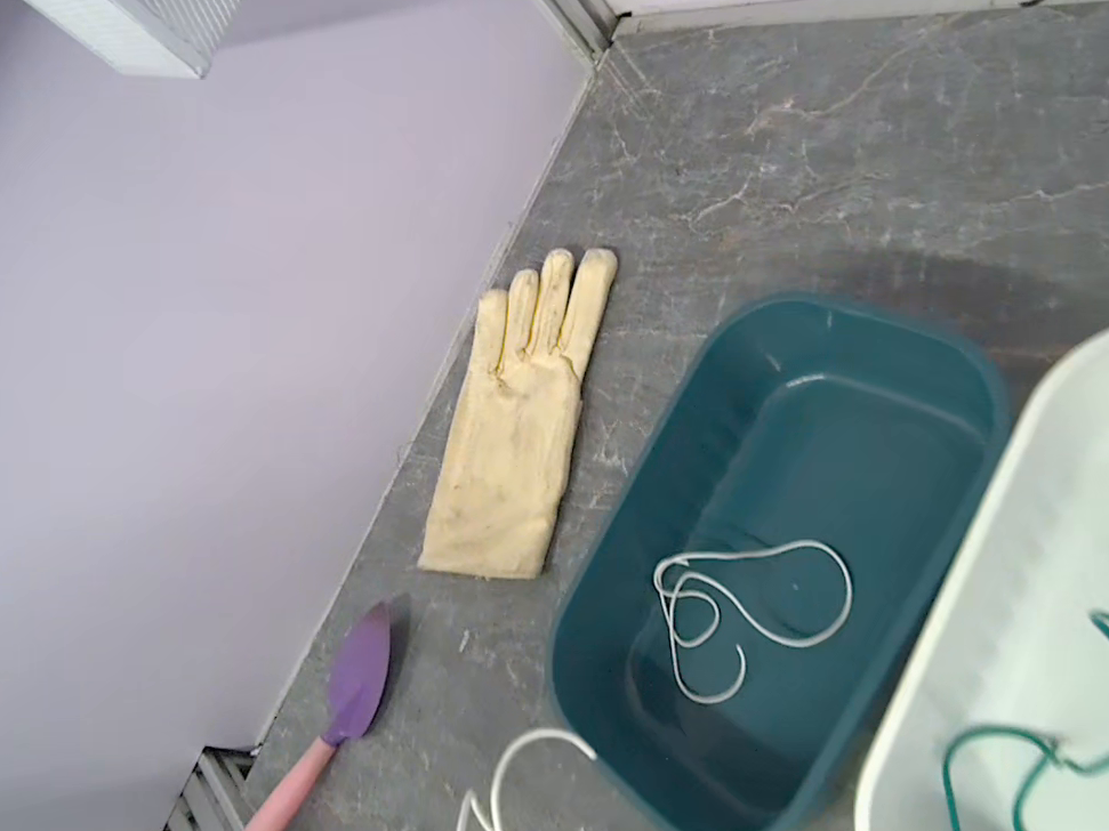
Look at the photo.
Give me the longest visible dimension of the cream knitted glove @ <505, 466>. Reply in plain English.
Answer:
I'd put the cream knitted glove @ <505, 466> at 24.4 cm.
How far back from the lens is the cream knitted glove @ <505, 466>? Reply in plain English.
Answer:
About 57.1 cm from the camera.
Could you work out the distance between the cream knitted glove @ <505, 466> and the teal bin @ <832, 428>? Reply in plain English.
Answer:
roughly 24.4 cm
